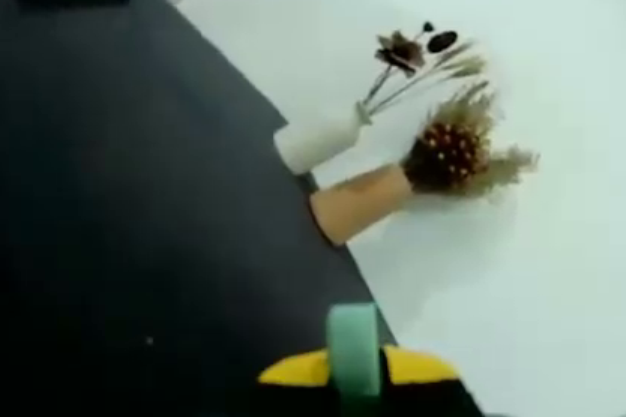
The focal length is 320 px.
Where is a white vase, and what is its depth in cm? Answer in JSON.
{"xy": [306, 143], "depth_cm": 43.4}
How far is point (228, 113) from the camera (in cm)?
29.5
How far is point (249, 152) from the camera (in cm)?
30.7
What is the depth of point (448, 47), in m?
0.40
